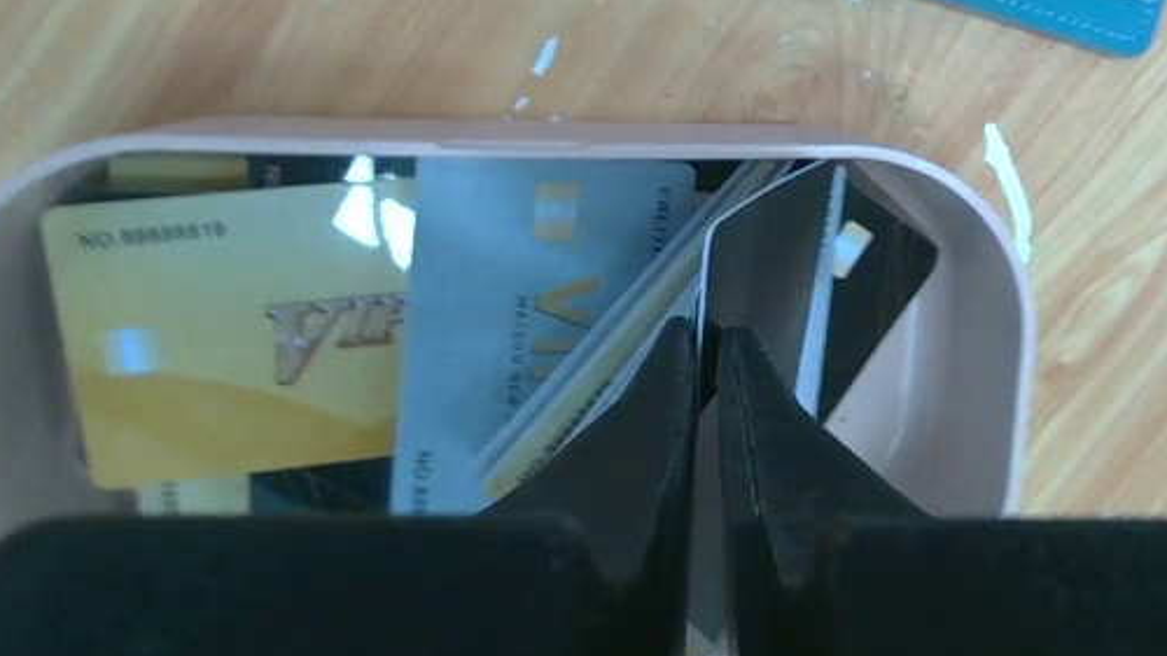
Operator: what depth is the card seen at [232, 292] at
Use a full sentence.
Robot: Relative to the camera, the card seen at [232, 292] sits at a depth of 7.3 inches.
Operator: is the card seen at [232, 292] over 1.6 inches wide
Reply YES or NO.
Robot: YES
